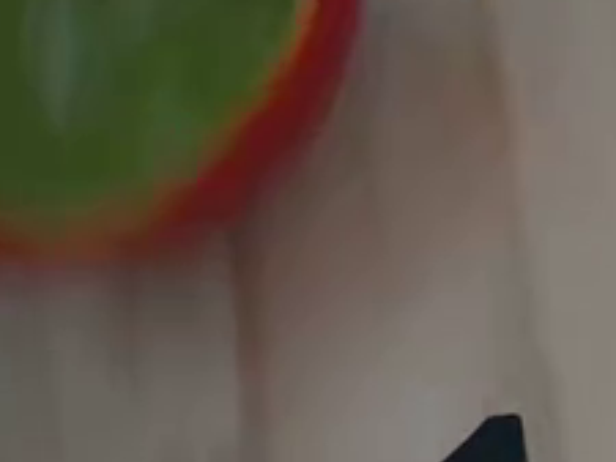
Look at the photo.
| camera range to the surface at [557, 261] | 36.8 cm |
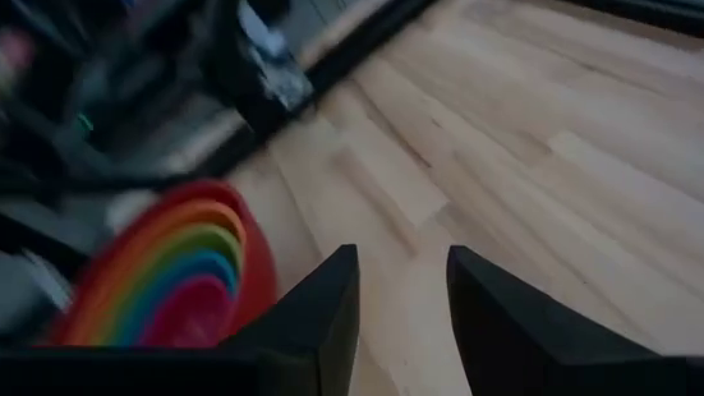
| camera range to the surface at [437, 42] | 53.8 cm |
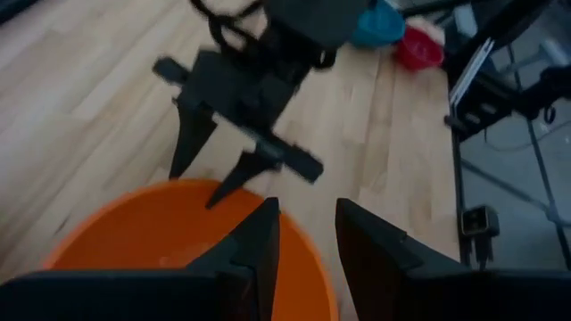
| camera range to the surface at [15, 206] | 28.2 cm |
